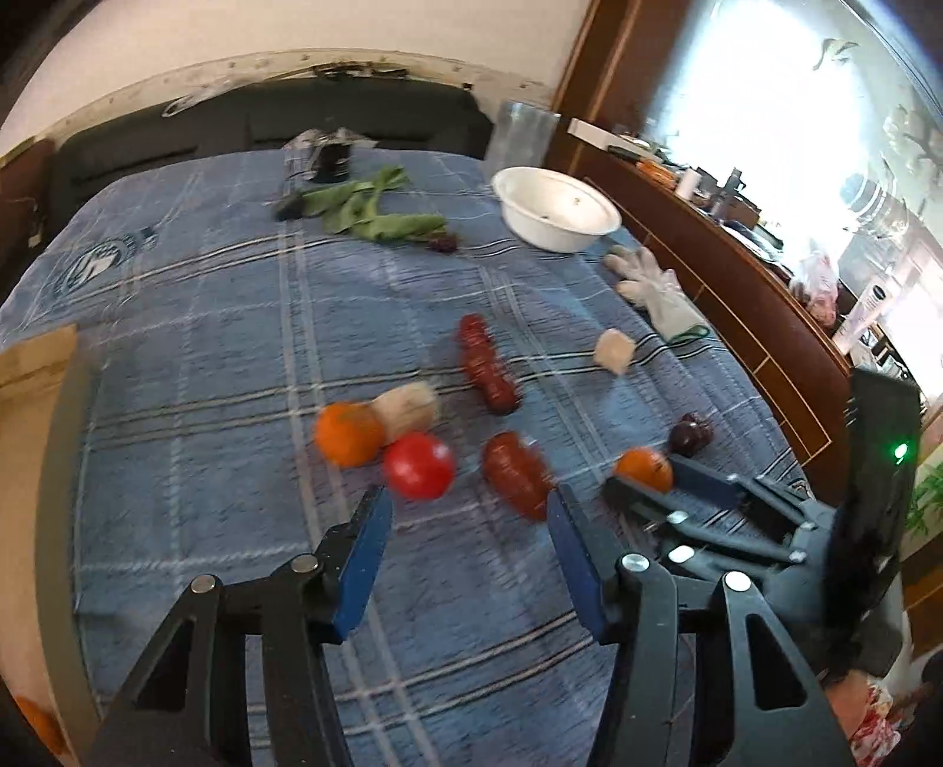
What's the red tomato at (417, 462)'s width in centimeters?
about 3.2cm
